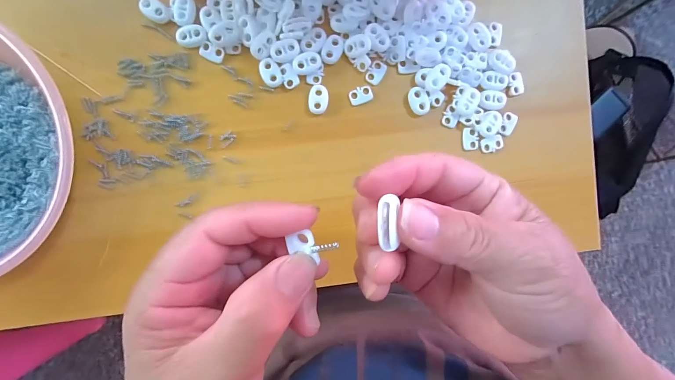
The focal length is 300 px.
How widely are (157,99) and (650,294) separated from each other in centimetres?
124.6

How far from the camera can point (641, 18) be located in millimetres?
855

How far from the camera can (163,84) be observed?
233 mm

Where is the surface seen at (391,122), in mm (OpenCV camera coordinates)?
(44, -54, 246)

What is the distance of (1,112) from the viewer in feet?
0.689

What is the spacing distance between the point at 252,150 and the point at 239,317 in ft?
0.512

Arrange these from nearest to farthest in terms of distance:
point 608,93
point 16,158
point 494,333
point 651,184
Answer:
1. point 494,333
2. point 16,158
3. point 608,93
4. point 651,184

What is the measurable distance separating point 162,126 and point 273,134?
3.34 inches

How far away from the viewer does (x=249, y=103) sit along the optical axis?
23.8 centimetres

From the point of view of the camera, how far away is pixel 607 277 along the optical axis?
83.9 centimetres

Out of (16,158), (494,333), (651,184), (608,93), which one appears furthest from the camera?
(651,184)

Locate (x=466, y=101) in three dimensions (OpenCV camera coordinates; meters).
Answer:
(0.102, -0.070, 0.240)

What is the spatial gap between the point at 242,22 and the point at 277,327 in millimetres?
218

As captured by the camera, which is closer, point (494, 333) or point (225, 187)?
point (494, 333)

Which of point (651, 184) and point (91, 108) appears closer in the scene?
point (91, 108)

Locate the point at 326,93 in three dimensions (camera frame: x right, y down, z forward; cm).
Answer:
(-0.8, -7.6, 23.8)

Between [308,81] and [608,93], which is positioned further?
[608,93]

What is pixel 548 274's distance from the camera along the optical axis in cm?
11.6

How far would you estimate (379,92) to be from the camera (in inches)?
9.63

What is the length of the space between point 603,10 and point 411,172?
109.3 cm

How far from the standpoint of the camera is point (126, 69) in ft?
0.752

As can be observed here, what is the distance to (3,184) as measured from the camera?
213 millimetres

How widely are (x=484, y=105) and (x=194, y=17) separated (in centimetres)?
23.6
